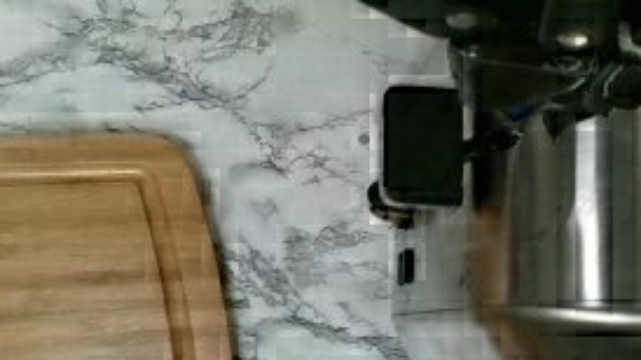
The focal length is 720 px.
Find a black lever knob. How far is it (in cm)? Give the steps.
Location: (424, 146)
Endpoints: (420, 204), (425, 88)
Size in pixels = sqrt((425 - 420)^2 + (204 - 88)^2) = 116 px
Actual size ≈ 3.8 cm
Distance from the camera = focal length * actual size / size in pixels = 720 * 3.8 / 116 = 23.6 cm
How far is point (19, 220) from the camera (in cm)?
32.8
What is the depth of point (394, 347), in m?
0.38
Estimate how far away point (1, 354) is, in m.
0.32
